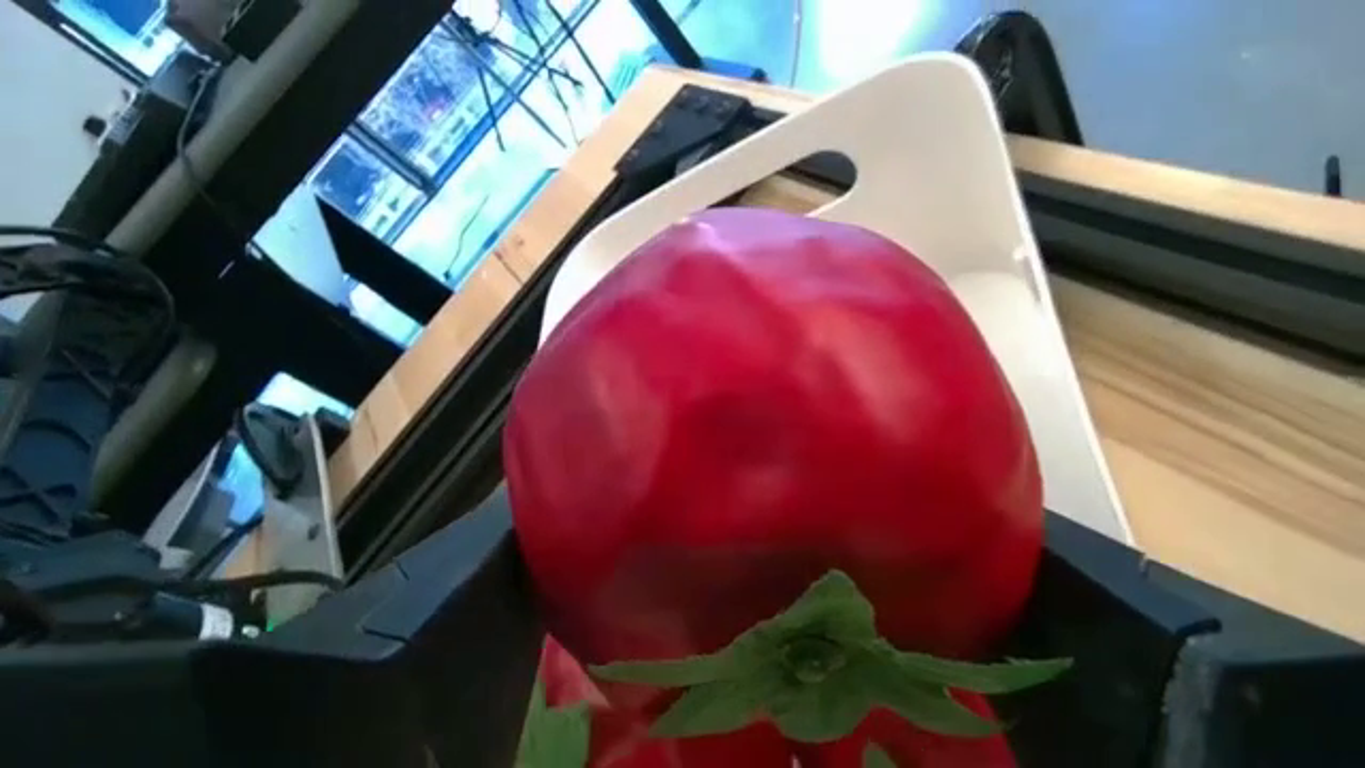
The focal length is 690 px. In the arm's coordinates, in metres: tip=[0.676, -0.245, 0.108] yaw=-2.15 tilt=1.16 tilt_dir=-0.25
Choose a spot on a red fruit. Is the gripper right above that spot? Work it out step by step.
Red fruit: pixel (779, 515)
Going straight down, the gripper lands at: (762, 501)
Gap right in the image ≈ 0.019 m
Gap up in the image ≈ -0.021 m
Image right, in the arm's axes = (cos(yaw), sin(yaw)) = (cos(-2.15), sin(-2.15)) = (-0.547, -0.837)
Image up, in the arm's axes = (-sin(yaw), cos(yaw)) = (0.837, -0.547)
Move = gap right × image right + gap up × image up = 0.019 × (-0.547, -0.837) + (-0.021) × (0.837, -0.547) = (-0.028, -0.004) m
Target = tip + move = (0.676, -0.245) + (-0.028, -0.004) = (0.648, -0.249) m
Distance to move = √((-0.028)² + (-0.004)²) = 0.028 m
Lined up (within 0.02 m)? 0.028 ≥ 0.02, so no
